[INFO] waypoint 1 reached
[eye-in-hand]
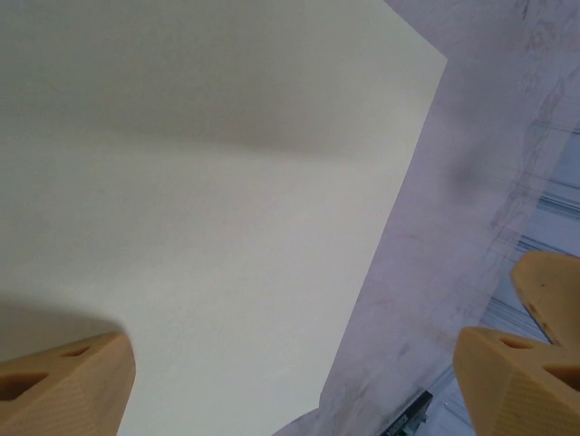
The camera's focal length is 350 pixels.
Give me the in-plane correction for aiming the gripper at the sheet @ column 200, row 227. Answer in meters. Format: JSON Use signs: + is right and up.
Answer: {"right_m": -0.024, "up_m": 0.027}
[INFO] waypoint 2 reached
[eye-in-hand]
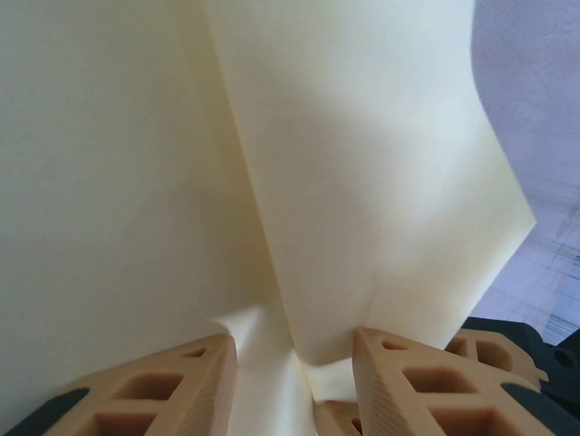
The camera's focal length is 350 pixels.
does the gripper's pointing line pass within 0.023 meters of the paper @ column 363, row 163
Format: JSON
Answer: {"result": false}
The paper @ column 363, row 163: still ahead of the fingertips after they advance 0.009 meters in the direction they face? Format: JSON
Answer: {"result": true}
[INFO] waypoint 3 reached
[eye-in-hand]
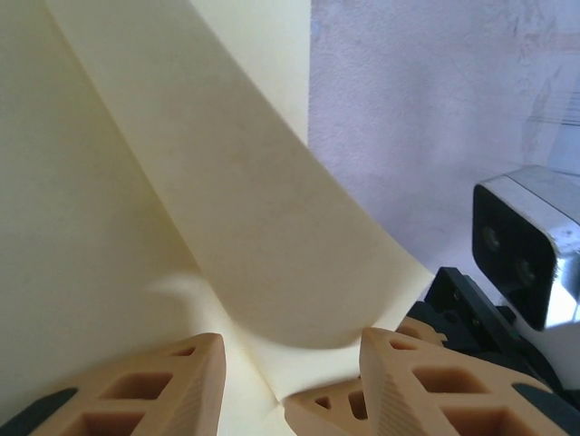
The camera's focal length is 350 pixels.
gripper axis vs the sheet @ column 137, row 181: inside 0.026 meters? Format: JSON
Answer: {"result": false}
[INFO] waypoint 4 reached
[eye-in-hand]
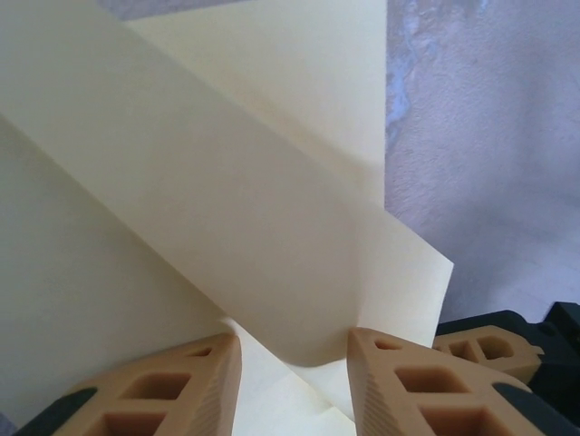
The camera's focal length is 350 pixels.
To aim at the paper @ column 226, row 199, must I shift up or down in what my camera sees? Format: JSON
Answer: {"result": "up"}
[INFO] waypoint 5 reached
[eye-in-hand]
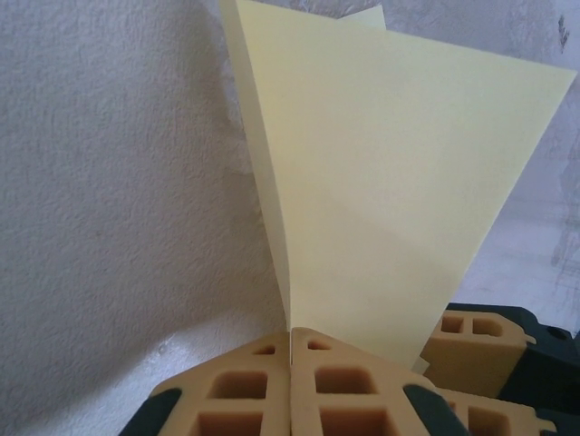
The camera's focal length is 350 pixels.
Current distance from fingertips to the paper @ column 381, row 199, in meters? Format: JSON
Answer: {"result_m": 0.054}
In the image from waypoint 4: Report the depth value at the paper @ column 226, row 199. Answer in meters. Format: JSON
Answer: {"result_m": 0.070}
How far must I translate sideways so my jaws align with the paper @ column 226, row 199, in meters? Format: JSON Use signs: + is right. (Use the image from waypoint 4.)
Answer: {"right_m": -0.012}
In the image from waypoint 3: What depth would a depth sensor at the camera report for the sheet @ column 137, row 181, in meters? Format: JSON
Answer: {"result_m": 0.075}
